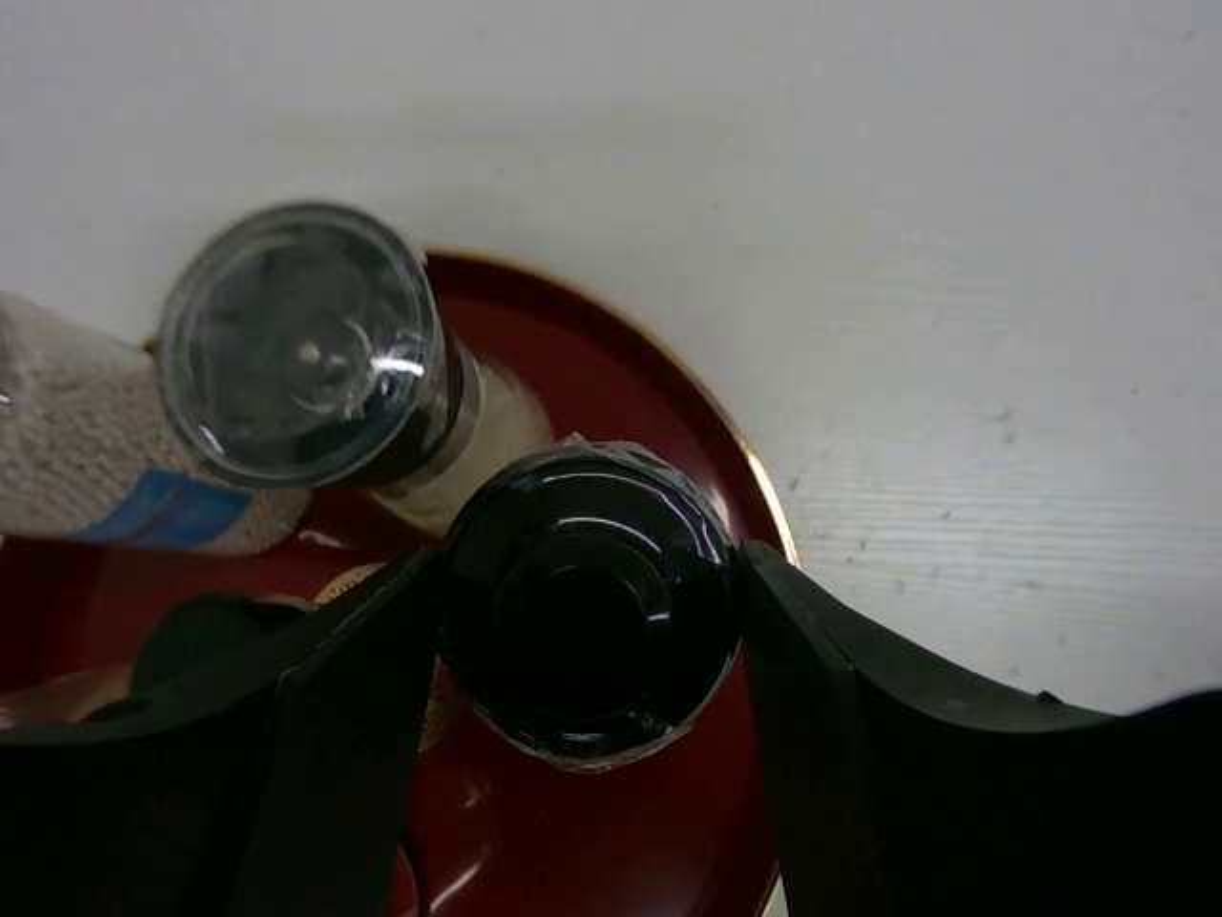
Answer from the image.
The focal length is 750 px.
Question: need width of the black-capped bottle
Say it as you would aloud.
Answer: five centimetres

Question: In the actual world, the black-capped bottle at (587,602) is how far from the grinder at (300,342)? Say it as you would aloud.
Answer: eight centimetres

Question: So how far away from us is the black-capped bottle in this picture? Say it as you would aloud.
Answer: thirteen centimetres

